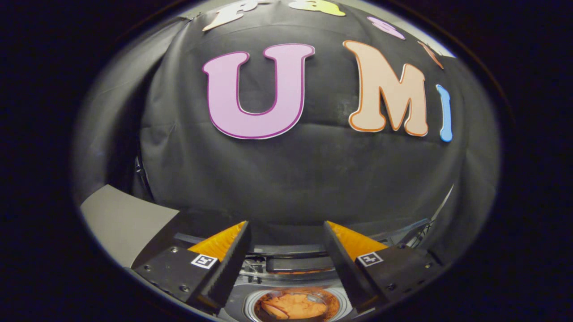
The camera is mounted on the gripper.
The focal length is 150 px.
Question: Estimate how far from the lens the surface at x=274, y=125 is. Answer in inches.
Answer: Around 12.9 in.

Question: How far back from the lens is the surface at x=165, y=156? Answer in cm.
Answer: 37.9 cm from the camera.

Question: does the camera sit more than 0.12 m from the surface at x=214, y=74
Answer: yes

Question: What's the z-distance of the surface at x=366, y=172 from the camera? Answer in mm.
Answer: Looks like 362 mm.

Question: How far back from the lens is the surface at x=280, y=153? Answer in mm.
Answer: Roughly 361 mm from the viewpoint.

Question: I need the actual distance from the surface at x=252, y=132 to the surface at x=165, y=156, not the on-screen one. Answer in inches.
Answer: approx 13.9 in

